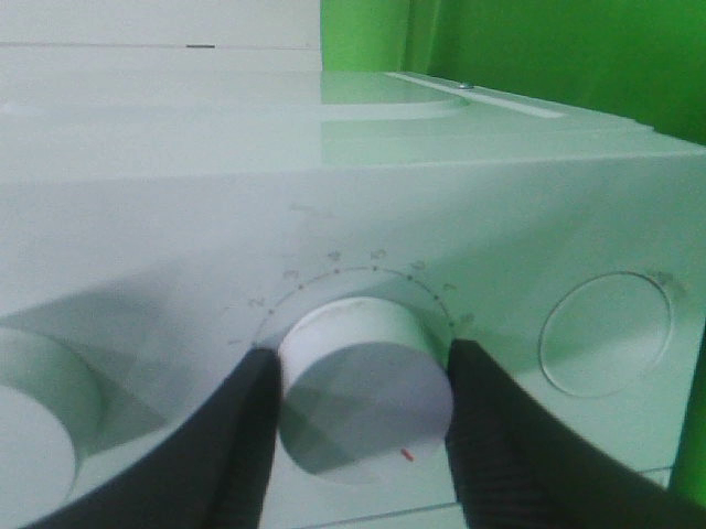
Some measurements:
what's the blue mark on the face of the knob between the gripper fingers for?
the mark on that knob is actually red, not blue, and it looks like a pointer for the dial setting.
How much distance separates the camera from the spot at pixel (415, 60)?
~39.0 cm
Find the distance between the spot at pixel (96, 150) and the camera.
~11.9 cm
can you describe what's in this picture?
two dark gripper fingers are around a white knob on the front of a white appliance, with another knob to the left, a round button to the right and a green surface behind.
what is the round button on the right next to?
it's next to the white knob that has a dial scale around it.
what depth is the white round plastic knob near (364, 380) at
~10.6 cm
Need depth of the spot at pixel (548, 348) from the camera.
~13.2 cm
